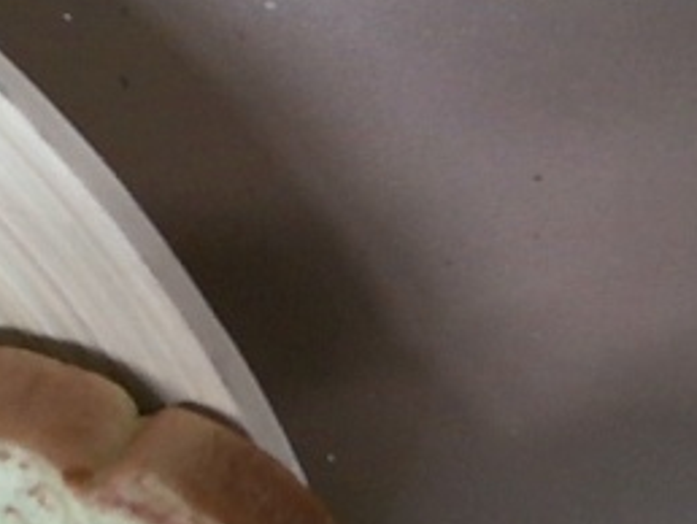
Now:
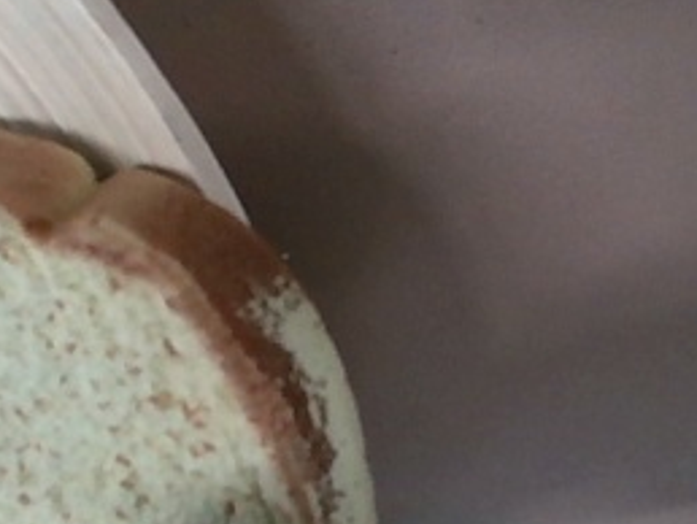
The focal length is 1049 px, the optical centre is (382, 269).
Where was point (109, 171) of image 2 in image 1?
[152, 406]
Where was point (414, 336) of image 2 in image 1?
out of view
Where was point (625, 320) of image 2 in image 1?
out of view
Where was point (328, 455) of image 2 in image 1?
out of view
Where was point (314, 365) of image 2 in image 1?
out of view
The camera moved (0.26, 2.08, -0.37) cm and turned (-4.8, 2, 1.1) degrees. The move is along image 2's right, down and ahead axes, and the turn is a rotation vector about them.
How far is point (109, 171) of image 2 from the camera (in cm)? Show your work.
Same point in image 1: (152, 406)
Lens distortion: small
Corrected for the turn = (152, 406) rotated by (4.8, -2, -1.1) degrees = (117, 323)
Shift in y = 323 - 171 = 152 px
Pixels from centre = 323 - 269 = 54 px
Depth = (focal length × move down - pixels from centre × move ahead) / shift = (1049 × 2.08 - 54 × (-0.37)) / 152 = (2181.92 - (-19.98)) / 152 = 2201.9 / 152 = 14.5 cm
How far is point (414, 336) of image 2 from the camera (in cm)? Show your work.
Same point in image 1: out of view, so can't triangulate
Estimated depth ≈ 19.2 cm
